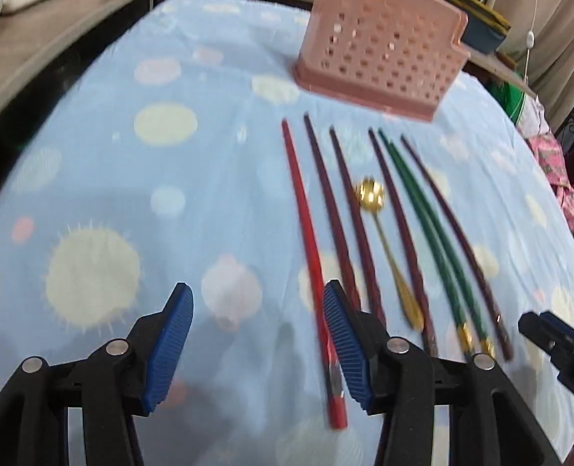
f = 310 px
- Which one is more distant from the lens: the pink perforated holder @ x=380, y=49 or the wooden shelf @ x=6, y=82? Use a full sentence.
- Seen from the camera, of the pink perforated holder @ x=380, y=49 and the wooden shelf @ x=6, y=82 the further one is the pink perforated holder.
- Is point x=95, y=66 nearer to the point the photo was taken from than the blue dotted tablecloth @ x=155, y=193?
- No
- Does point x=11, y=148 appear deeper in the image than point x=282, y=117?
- Yes
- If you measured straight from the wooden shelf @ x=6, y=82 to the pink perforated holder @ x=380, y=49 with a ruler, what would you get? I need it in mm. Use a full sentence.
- The distance of the wooden shelf @ x=6, y=82 from the pink perforated holder @ x=380, y=49 is about 353 mm.
